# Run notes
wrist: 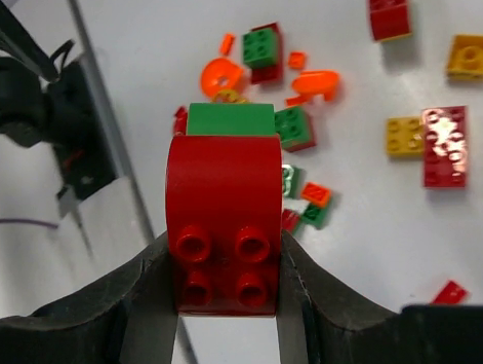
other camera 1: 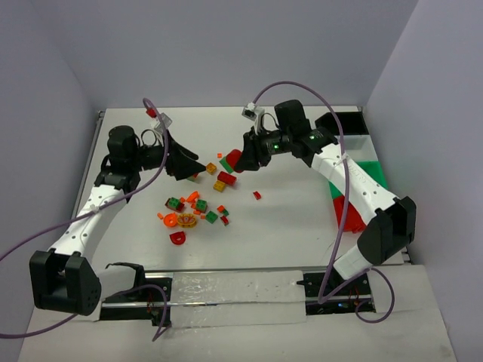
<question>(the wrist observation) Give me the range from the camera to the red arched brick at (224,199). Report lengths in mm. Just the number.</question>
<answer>110</answer>
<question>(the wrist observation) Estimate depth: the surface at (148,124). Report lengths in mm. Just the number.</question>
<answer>515</answer>
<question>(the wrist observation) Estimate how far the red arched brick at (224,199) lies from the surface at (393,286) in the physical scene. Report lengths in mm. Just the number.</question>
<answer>290</answer>
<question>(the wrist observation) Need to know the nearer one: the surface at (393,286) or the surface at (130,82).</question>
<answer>surface at (393,286)</answer>
